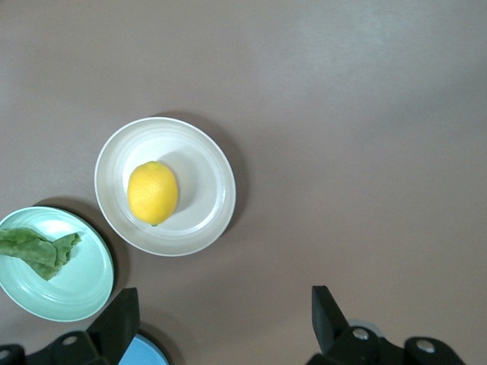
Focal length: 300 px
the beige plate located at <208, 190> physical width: 0.197 meters
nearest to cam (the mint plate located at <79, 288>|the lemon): The lemon
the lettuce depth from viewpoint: 0.446 meters
